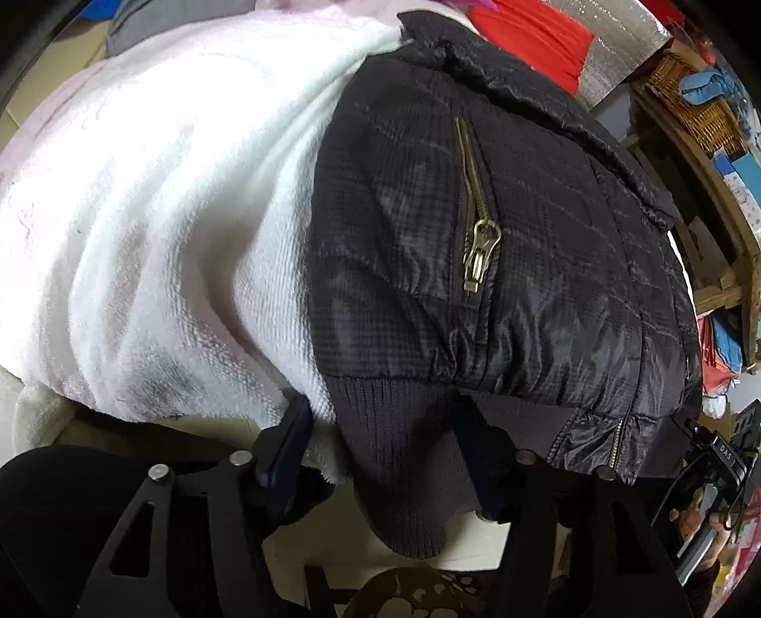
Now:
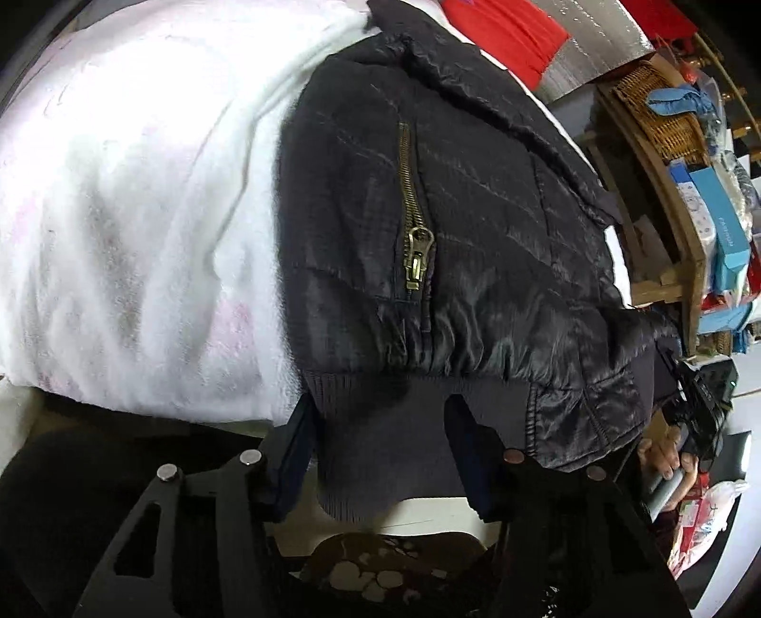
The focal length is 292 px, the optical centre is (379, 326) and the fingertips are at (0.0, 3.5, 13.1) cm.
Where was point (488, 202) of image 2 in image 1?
[556, 202]
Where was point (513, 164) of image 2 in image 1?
[573, 164]
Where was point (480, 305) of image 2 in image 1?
[544, 317]
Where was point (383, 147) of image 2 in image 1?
[436, 137]
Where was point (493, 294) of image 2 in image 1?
[559, 306]
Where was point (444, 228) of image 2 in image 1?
[511, 224]
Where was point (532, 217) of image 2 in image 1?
[601, 218]
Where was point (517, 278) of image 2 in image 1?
[584, 289]
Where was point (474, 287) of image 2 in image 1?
[540, 295]
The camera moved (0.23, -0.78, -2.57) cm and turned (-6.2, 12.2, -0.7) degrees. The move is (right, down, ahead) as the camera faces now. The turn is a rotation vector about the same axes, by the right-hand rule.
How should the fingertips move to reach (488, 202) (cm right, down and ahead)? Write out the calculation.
Match in image 1: (556, 202)
Lens distortion: too large to triangulate
Depth: about 17.5 cm
Right of the camera: about 7.3 cm
Down from the camera: about -8.3 cm
Offset = (right, down, depth) - fingertips = (7.3, -8.3, 17.5) - (0.0, 3.5, 13.1) = (7.3, -11.8, 4.4) cm
Between the fingers? no
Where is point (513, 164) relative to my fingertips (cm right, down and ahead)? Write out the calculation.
Match in image 1: (573, 164)
Lens distortion: too large to triangulate
Depth: about 21.7 cm
Right of the camera: about 12.2 cm
Down from the camera: about -14.7 cm
Offset = (right, down, depth) - fingertips = (12.2, -14.7, 21.7) - (0.0, 3.5, 13.1) = (12.2, -18.2, 8.6) cm
Between the fingers? no
